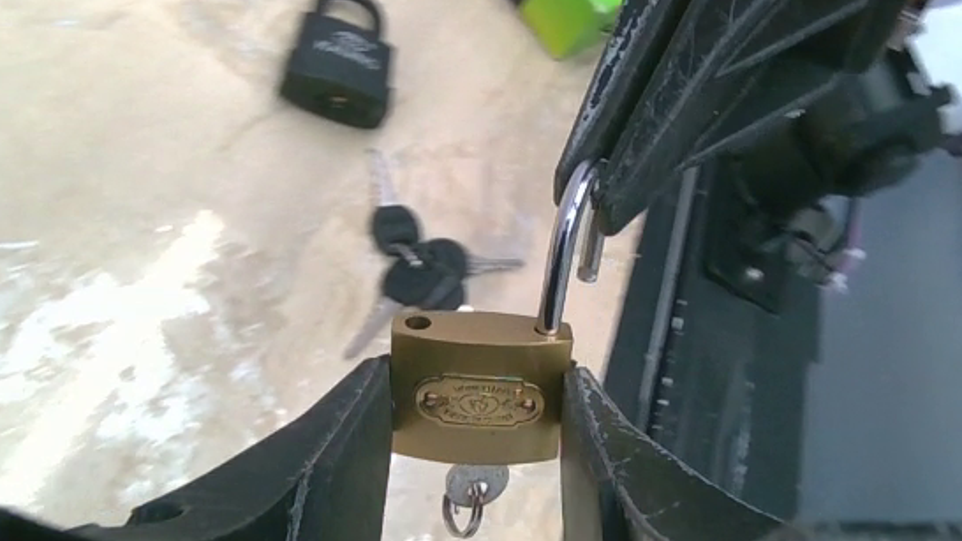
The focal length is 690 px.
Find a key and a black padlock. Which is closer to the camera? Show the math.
Key: at (476, 487), depth ≈ 16.4 cm
Black padlock: at (339, 66), depth ≈ 35.1 cm
Depths: 16.4 < 35.1
Answer: key
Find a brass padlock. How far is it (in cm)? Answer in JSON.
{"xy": [476, 377], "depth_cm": 14.0}
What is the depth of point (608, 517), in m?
0.076
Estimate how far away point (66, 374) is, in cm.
26.5
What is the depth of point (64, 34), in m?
0.315
